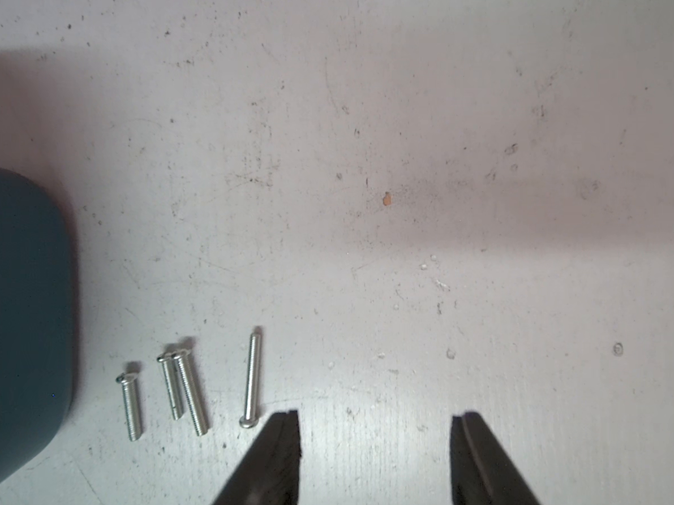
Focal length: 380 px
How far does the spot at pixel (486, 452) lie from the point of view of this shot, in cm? ~7.7cm
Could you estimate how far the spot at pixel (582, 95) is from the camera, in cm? ~16.4cm
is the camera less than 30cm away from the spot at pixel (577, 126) yes
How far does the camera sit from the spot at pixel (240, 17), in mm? ~196mm
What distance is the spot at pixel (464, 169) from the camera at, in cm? ~17.9cm
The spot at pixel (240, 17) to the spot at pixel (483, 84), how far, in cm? ~12.9cm
